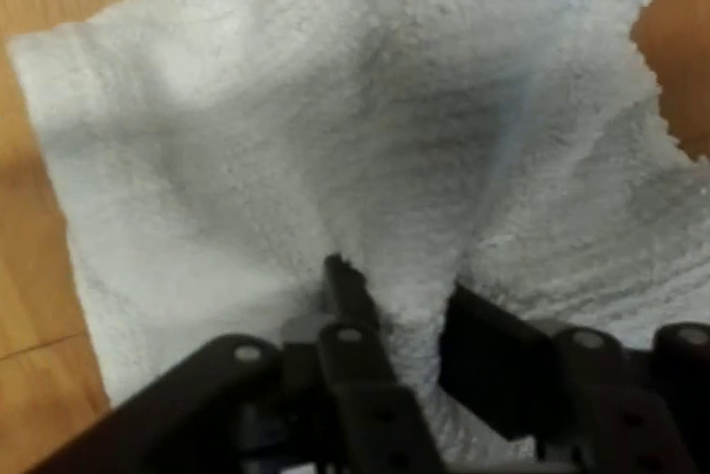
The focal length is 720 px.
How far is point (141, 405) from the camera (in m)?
0.106
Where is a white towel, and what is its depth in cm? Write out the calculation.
Location: (215, 133)
Opposite edges: (74, 279), (654, 75)
Apparent size = sqrt((654 - 74)^2 + (279 - 75)^2) = 615 px
Real size ≈ 15.2 cm
Depth = focal length * real size / apparent size = 720 * 15.2 / 615 = 17.8 cm
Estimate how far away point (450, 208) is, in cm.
16.2
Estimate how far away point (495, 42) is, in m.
0.160
